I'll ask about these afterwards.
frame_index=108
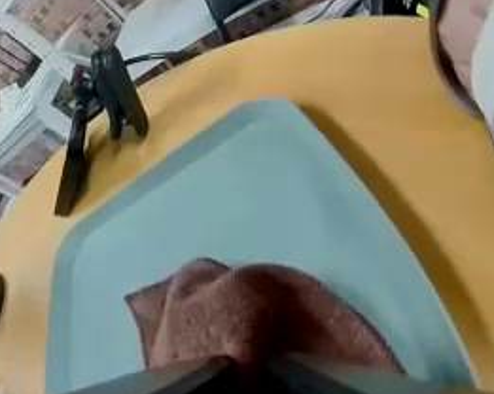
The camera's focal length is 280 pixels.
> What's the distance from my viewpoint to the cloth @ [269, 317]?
12.0cm from the camera.
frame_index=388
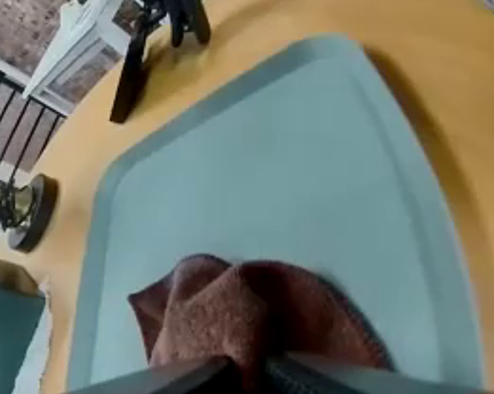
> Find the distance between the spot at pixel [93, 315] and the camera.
About 19.7cm.
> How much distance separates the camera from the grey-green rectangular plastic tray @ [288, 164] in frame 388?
It's 17.5cm away.
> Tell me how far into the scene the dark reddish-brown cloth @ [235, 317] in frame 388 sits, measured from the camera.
That's 11.5cm.
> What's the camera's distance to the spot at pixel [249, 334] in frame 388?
I'd estimate 11.2cm.
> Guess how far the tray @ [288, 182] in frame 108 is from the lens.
Approximately 17.7cm.
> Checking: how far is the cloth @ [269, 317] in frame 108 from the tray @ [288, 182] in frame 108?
Close to 8.3cm.
